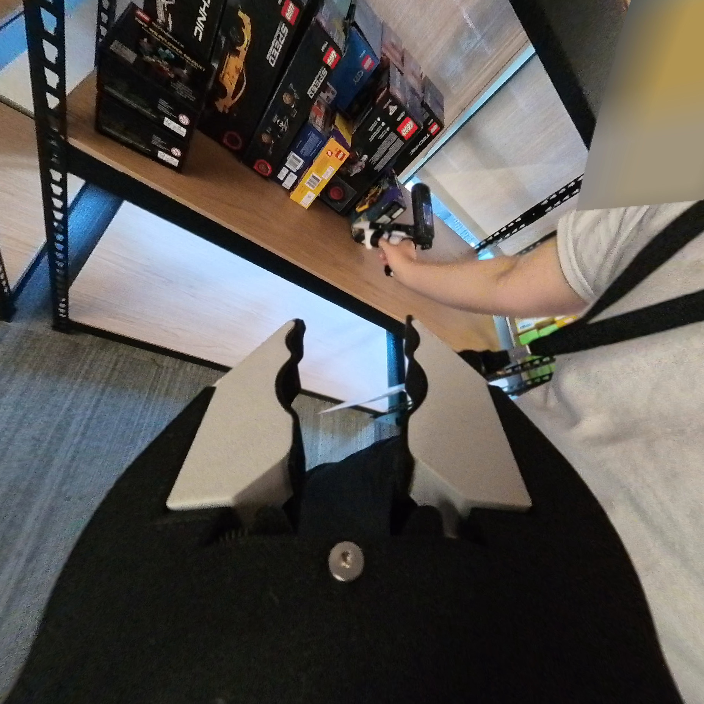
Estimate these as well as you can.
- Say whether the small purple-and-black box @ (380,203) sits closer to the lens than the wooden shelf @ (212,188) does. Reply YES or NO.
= NO.
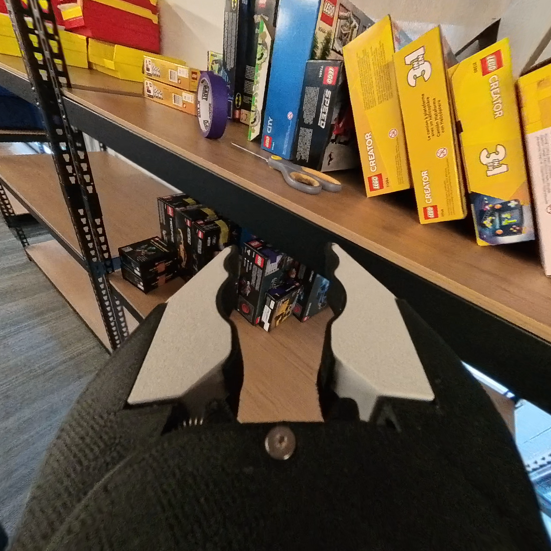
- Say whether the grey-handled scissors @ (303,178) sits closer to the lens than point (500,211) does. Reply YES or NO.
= NO.
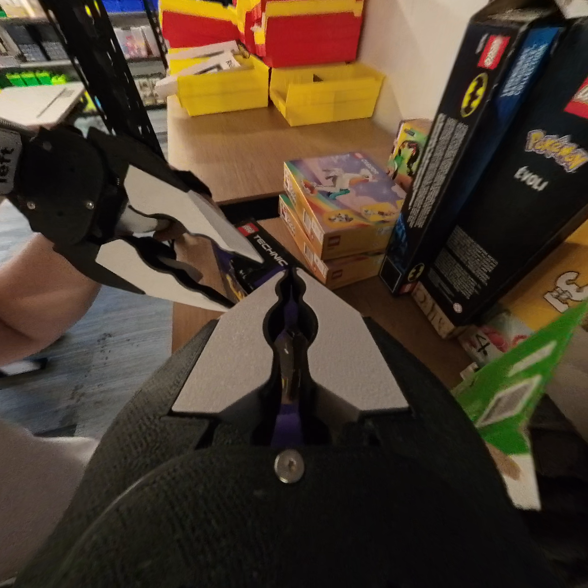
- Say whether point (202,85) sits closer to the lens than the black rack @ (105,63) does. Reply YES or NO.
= NO.
